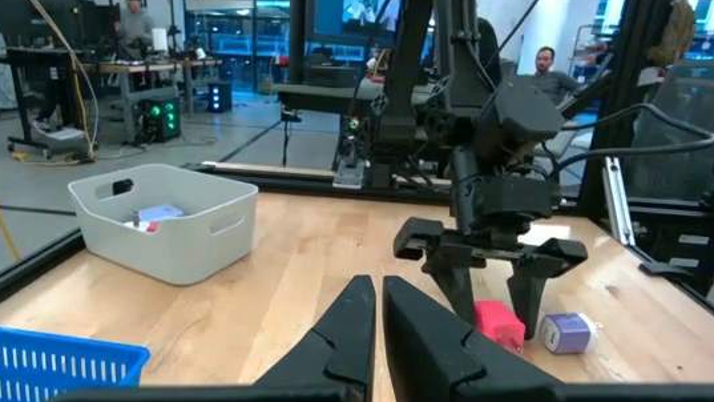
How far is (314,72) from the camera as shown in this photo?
122.3 cm

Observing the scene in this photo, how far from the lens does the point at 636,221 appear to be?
2.467ft

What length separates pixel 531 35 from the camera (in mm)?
3513

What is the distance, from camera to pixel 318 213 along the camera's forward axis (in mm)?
681

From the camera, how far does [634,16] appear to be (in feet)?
2.18

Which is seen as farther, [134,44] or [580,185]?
[134,44]

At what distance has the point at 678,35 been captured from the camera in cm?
65.4

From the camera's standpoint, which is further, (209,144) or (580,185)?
(209,144)

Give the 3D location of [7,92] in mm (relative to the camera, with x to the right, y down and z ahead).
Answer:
(-3194, -991, 3767)

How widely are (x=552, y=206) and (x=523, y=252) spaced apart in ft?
0.21

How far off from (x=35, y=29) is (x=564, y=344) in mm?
4211

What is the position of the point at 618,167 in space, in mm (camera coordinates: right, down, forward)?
(426, -55, 721)

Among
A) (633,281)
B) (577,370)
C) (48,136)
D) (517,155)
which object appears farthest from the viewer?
(48,136)

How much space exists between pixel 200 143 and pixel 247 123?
2.391ft

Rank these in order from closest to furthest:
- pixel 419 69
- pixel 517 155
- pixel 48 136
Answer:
1. pixel 517 155
2. pixel 419 69
3. pixel 48 136

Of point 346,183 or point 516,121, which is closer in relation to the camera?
point 516,121

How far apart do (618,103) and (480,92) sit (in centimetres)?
33.2

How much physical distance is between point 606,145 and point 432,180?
11.50 inches

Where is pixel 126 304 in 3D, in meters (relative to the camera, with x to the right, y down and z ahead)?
(-0.229, 0.102, 0.412)

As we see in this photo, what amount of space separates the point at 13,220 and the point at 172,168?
98.04 inches

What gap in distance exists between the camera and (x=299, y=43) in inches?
45.10

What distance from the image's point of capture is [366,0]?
1263mm

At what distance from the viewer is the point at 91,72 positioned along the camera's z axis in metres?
3.46
